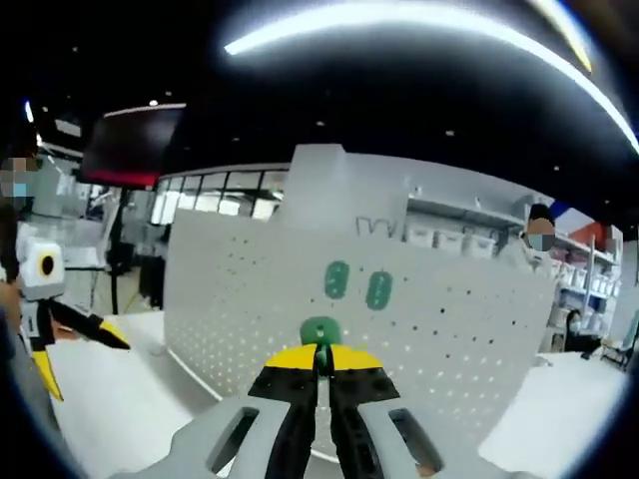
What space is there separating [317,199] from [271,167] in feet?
5.216

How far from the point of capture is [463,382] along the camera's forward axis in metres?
0.175

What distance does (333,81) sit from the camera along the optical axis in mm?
1614

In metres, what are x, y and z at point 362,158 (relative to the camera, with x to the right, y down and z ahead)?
(0.559, -1.248, 2.758)

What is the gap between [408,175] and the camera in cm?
252.1

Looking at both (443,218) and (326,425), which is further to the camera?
(443,218)

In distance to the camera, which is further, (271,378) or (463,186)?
(463,186)

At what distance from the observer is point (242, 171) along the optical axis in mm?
4048

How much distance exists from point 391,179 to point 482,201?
4.223 feet

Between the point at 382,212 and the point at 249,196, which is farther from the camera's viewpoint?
the point at 249,196

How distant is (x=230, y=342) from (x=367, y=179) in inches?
107.78

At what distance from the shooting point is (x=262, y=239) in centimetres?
29.5

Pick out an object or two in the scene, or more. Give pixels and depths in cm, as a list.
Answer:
- white perforated mounting plate (469, 328): 18.4 cm
- green plastic hook assembly (319, 331): 12.4 cm

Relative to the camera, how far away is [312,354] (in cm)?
9.5

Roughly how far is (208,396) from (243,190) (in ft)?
13.819

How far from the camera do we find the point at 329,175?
278.9 cm

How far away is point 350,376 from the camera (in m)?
0.074

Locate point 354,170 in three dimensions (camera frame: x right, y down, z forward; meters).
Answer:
(0.440, -1.063, 2.775)
